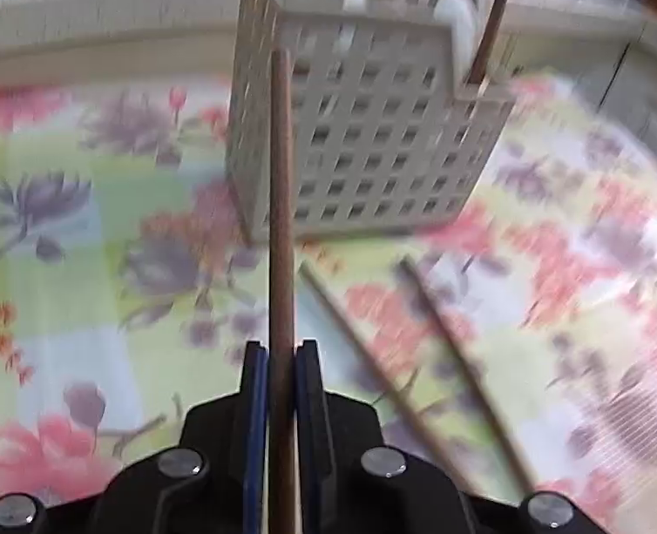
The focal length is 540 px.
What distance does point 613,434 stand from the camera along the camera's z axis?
0.884 feet

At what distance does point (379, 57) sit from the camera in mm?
231

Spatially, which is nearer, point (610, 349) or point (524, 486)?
point (524, 486)

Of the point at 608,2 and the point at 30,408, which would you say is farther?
the point at 608,2

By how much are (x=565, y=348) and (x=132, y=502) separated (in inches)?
11.67

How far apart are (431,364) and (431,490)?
212 mm

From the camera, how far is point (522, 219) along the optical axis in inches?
15.08

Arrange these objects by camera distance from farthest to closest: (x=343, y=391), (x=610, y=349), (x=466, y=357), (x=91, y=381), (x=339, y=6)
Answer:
(x=610, y=349)
(x=466, y=357)
(x=343, y=391)
(x=91, y=381)
(x=339, y=6)

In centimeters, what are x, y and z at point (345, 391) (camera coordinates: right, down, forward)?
(0.9, 6.0, 25.7)

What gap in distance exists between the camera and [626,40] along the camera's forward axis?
665 millimetres

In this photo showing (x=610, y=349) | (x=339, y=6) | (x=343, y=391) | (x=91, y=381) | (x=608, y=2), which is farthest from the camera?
(x=608, y=2)

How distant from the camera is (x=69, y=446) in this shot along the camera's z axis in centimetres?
20.4

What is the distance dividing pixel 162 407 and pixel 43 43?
0.849 feet

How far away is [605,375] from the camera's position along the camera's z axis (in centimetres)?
29.8

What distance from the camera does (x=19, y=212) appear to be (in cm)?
28.2

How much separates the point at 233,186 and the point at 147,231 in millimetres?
64

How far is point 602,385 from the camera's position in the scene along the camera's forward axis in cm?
29.2

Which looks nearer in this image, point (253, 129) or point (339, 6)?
point (339, 6)

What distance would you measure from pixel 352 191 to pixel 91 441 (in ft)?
0.610

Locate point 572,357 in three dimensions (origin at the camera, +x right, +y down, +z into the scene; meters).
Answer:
(0.150, 0.057, 0.303)

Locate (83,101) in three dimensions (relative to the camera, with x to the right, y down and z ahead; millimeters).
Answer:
(-186, -125, 366)

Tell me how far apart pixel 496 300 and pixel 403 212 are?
3.13 inches

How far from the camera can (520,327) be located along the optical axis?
310 mm
